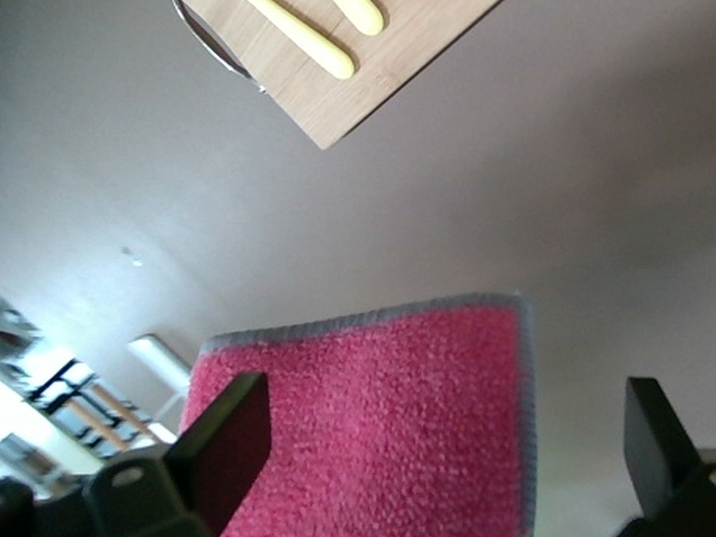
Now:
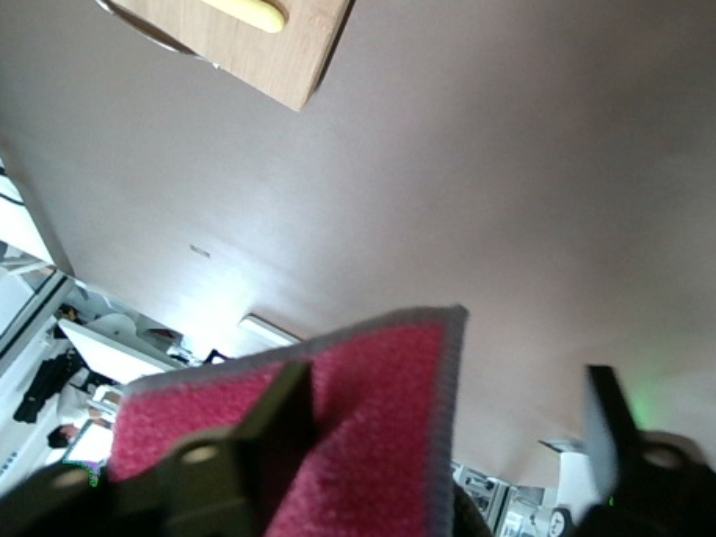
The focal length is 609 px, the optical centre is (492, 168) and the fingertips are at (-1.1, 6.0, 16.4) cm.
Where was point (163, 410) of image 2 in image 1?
[244, 364]
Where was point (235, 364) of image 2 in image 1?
[310, 329]
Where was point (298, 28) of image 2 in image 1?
[362, 81]
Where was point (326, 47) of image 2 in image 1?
[378, 104]
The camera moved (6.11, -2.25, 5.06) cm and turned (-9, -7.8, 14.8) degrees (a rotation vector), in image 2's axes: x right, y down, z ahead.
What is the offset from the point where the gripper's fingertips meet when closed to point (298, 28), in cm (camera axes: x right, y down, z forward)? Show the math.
Match in image 1: (362, 81)
Lens distortion: small
Without the rotation = (362, 81) rotated by (9, 7.8, -14.8) degrees = (413, 11)
Disparity in x = 413 - 298 = 115 px
Pixels from centre = 413 - 492 = -79 px
Depth = (focal length * move right - pixels from centre * move ahead) / disparity = (609 * 6.11 - (-79) * 5.06) / 115 = (3720.99 - (-399.74)) / 115 = 4120.73 / 115 = 35.8 cm
Right of the camera = (x - centre x) * depth / focal length = (298 - 492) * 35.8 / 609 = -11.4 cm
Down from the camera = (y - centre y) * depth / focal length = (28 - 168) * 35.8 / 609 = -8.2 cm
From the fingertips = (right, down, depth) - fingertips = (-11.4, -8.2, 35.8) - (-1.1, 6.0, 16.4) = (-10.3, -14.2, 19.4) cm
If I closed now, would that point be between the fingertips? no
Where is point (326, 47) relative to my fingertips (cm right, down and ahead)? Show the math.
Match in image 1: (378, 104)
Lens distortion: small
Without the rotation = (378, 104) rotated by (9, 7.8, -14.8) degrees = (435, 29)
Disparity in x = 435 - 326 = 109 px
Pixels from centre = 435 - 492 = -57 px
Depth = (focal length * move right - pixels from centre * move ahead) / disparity = (609 * 6.11 - (-57) * 5.06) / 109 = (3720.99 - (-288.42)) / 109 = 4009.41 / 109 = 36.8 cm
Right of the camera = (x - centre x) * depth / focal length = (326 - 492) * 36.8 / 609 = -10.0 cm
Down from the camera = (y - centre y) * depth / focal length = (47 - 168) * 36.8 / 609 = -7.3 cm
From the fingertips = (right, down, depth) - fingertips = (-10.0, -7.3, 36.8) - (-1.1, 6.0, 16.4) = (-8.9, -13.3, 20.4) cm
If I closed now, would that point be between the fingertips? no
